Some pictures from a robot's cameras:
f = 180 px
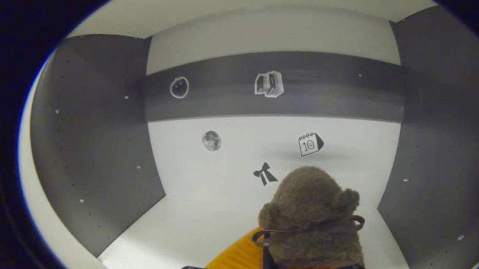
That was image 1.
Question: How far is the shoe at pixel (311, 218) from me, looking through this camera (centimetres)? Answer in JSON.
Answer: {"result_cm": 9.2}

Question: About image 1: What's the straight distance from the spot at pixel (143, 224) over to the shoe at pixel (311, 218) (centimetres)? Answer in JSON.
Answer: {"result_cm": 33.5}

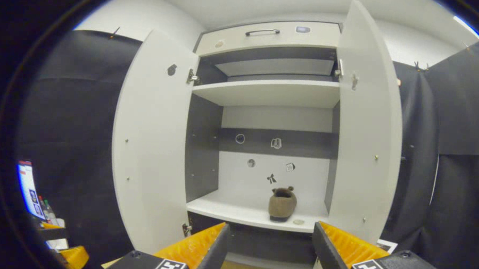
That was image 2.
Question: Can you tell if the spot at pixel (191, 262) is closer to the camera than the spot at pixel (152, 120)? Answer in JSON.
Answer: {"result": true}

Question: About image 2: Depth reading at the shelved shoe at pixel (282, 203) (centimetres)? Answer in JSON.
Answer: {"result_cm": 43.2}

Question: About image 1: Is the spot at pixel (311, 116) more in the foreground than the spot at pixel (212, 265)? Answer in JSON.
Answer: {"result": false}

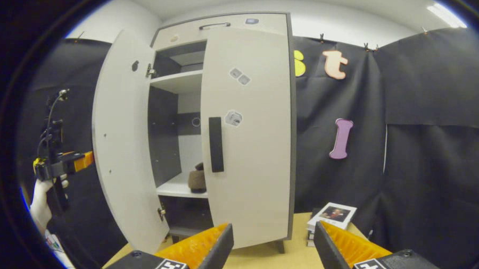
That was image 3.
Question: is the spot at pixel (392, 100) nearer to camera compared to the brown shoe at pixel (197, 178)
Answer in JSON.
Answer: {"result": false}

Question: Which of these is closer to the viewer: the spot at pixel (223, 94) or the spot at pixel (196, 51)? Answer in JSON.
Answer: {"result": "spot at pixel (223, 94)"}

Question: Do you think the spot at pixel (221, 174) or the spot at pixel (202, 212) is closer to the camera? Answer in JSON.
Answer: {"result": "spot at pixel (221, 174)"}

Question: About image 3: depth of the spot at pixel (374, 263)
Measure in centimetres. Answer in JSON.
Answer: {"result_cm": 4.0}

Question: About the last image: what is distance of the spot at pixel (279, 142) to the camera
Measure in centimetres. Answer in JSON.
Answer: {"result_cm": 47.7}

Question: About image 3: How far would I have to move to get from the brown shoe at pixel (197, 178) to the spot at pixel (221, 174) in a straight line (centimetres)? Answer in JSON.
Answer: {"result_cm": 13.5}

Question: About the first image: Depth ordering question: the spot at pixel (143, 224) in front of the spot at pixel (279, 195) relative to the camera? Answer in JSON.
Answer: {"result": false}

